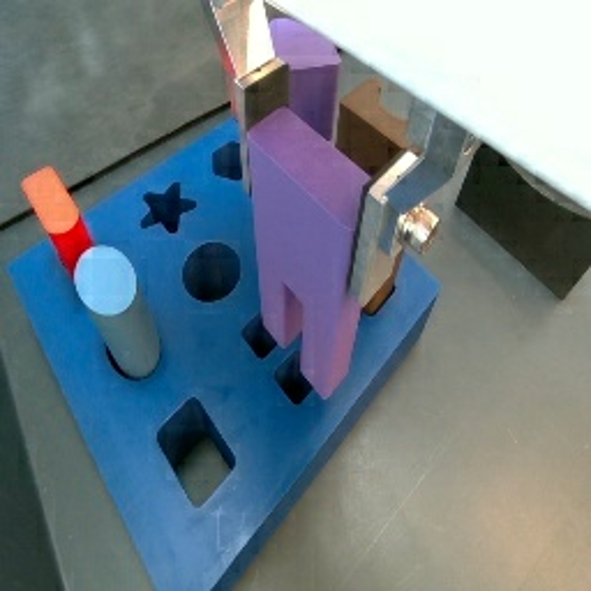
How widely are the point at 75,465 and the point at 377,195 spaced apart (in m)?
0.251

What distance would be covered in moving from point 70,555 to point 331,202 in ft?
0.762

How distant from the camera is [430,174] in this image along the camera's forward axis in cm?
10.2

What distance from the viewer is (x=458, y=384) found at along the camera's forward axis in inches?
11.23

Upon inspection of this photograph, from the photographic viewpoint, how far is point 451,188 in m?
0.391

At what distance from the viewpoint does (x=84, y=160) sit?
1.232ft

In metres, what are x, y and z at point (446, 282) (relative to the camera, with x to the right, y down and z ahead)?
(0.145, -0.011, 0.331)

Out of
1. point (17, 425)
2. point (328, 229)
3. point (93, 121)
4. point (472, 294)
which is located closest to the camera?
point (328, 229)

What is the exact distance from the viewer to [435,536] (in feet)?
0.770

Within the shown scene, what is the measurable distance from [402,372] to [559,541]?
0.414ft

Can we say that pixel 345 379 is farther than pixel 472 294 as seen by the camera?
No

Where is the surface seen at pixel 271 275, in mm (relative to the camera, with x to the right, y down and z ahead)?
(-9, -9, 187)

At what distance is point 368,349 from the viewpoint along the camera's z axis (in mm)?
240

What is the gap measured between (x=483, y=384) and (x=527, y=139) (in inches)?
10.25

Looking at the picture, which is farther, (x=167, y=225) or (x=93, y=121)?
(x=93, y=121)

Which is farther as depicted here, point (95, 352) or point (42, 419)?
point (42, 419)

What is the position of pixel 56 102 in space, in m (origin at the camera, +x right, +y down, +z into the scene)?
(-0.233, -0.147, 0.359)

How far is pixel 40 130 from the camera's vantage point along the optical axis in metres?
0.355

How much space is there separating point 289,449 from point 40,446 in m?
0.184

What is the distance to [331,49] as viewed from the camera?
0.214m

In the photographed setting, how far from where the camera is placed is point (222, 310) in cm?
25.2

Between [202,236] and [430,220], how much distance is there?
0.206 m

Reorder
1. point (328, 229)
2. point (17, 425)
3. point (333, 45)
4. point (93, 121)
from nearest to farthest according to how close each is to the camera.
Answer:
point (328, 229) < point (333, 45) < point (17, 425) < point (93, 121)
